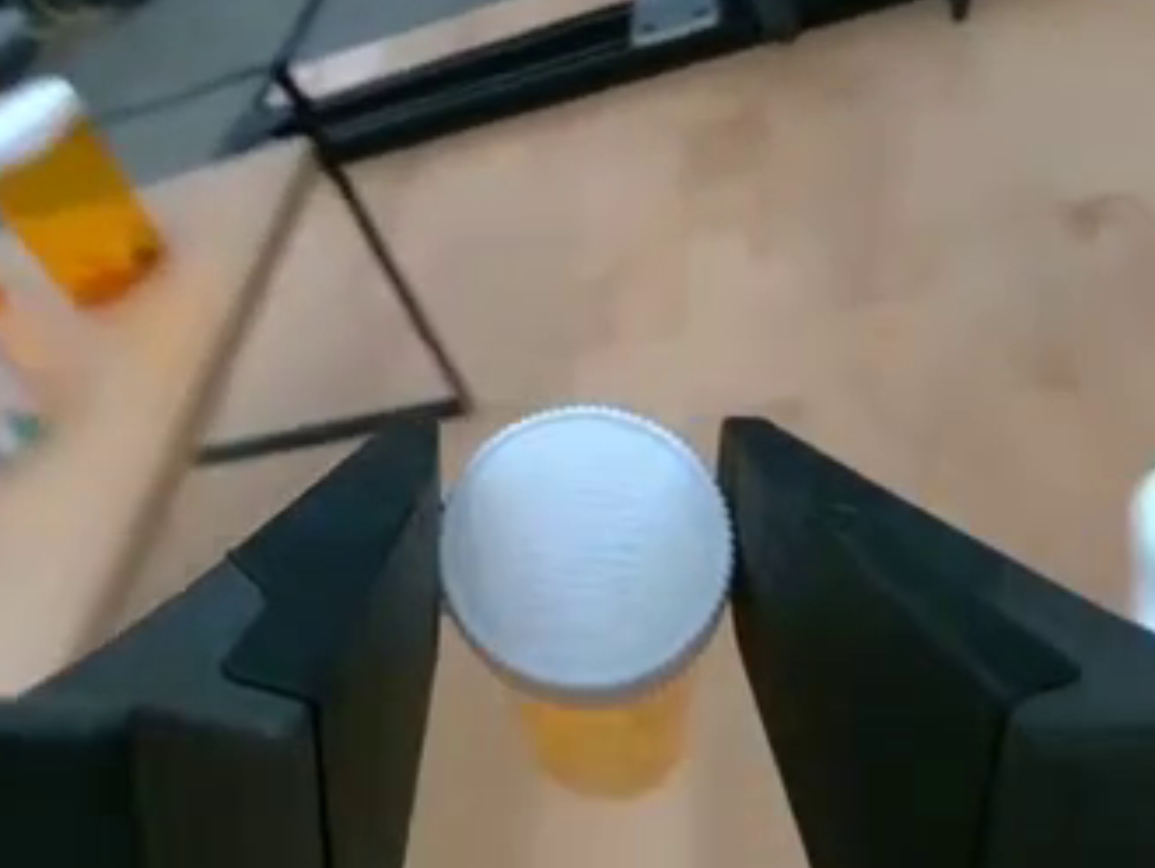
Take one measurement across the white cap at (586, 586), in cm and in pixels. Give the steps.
Physical size ≈ 2.7 cm
Edges: (586, 407), (586, 701)
Size in the image = 701 - 407 = 294 px
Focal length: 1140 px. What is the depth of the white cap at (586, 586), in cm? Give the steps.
Depth = focal length × physical size / size in the image = 1140 × 2.7 / 294 = 10.5 cm
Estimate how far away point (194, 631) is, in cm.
6.6
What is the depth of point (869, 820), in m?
0.075
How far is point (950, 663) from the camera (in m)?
0.063
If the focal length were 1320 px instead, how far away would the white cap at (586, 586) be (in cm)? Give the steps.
Depth = focal length × physical size / size in the image = 1320 × 2.7 / 294 = 12.1 cm
